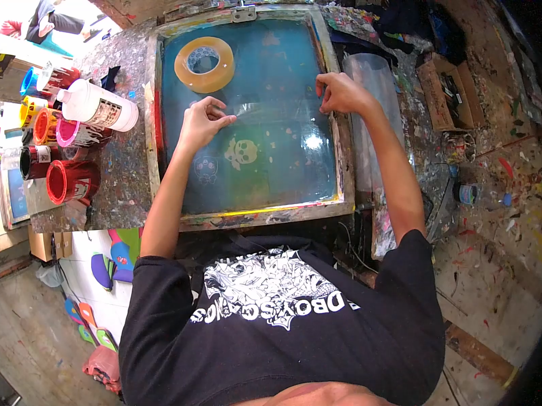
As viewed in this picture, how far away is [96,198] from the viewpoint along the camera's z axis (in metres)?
0.439

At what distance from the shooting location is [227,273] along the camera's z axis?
0.364m

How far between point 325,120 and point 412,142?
10.44 inches

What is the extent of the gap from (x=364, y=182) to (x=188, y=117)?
16.35 inches

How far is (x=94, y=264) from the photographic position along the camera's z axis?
1.024 metres

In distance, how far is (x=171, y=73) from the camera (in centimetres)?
40.1

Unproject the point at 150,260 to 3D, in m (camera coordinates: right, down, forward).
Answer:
(-0.216, 0.106, 0.322)

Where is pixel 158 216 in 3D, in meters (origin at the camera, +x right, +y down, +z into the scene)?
(-0.203, 0.026, 0.339)

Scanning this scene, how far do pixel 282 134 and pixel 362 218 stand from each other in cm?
44.8

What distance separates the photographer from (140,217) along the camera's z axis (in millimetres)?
460

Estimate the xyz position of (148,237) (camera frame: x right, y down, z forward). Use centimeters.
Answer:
(-22.3, 6.6, 33.2)

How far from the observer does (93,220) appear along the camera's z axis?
1.467 feet

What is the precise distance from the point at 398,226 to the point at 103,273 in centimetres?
162.8

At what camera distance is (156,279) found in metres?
0.284

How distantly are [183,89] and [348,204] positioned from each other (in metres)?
0.473

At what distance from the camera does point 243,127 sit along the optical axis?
1.441 ft

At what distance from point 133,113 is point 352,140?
519mm

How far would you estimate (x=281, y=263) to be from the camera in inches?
13.86
